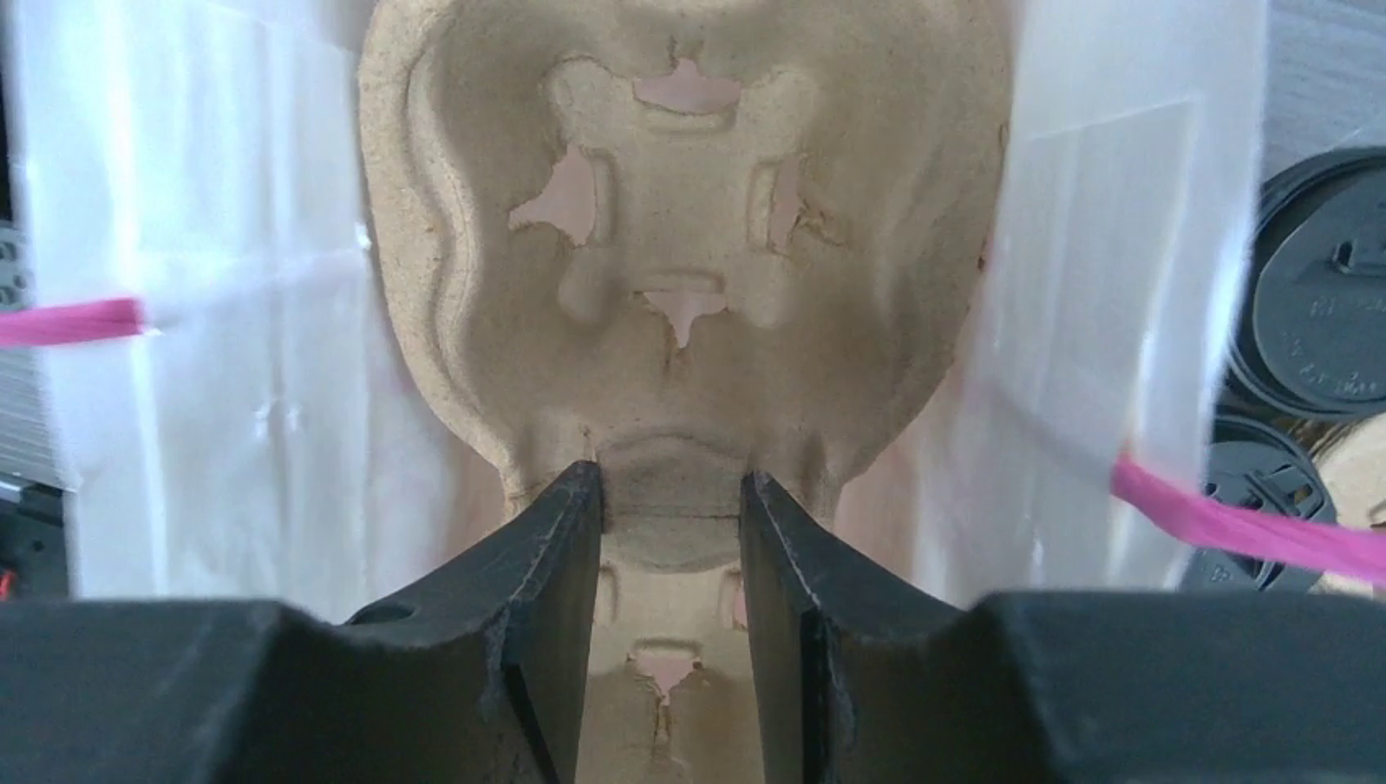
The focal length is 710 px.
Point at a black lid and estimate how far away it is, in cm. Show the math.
Position in the image: (1311, 330)
Edge pixels: (1307, 160), (1307, 417)
Span in pixels = 417 - 160 = 257 px
Actual span ≈ 8.4 cm
Distance from the camera = focal length · actual span / span in pixels = 710 · 8.4 / 257 = 23.2 cm
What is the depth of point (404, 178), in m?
0.111
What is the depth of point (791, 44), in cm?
11.9
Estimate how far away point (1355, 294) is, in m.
0.224
